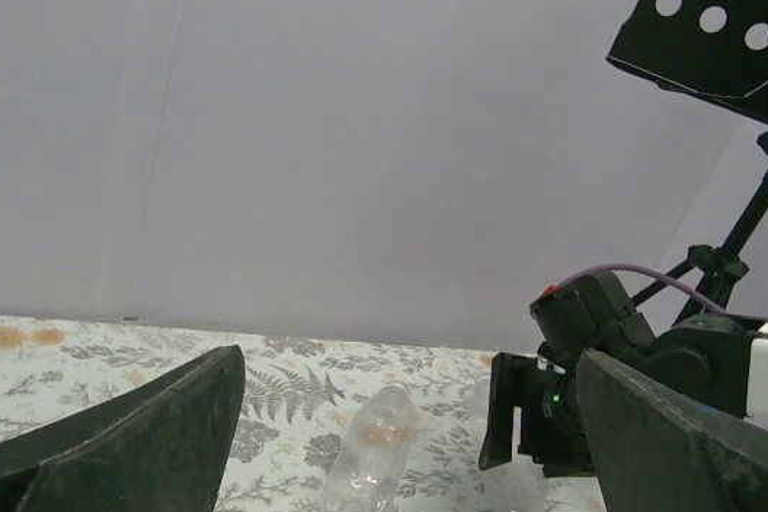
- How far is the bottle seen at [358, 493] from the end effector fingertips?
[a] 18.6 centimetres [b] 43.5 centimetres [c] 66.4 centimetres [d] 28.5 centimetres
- [b] 43.5 centimetres
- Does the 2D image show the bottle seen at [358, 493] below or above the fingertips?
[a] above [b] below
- [b] below
